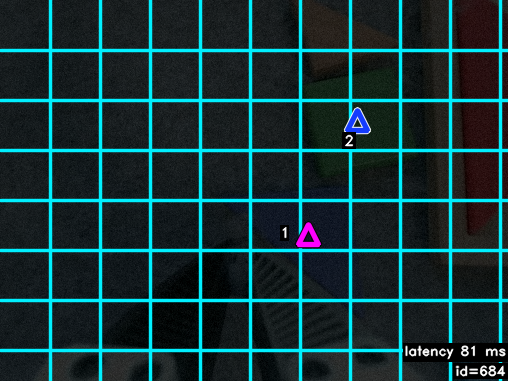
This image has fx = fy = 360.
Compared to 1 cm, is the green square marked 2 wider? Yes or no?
Yes
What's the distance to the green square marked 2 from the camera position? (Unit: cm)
Somewhere near 13.0 cm.
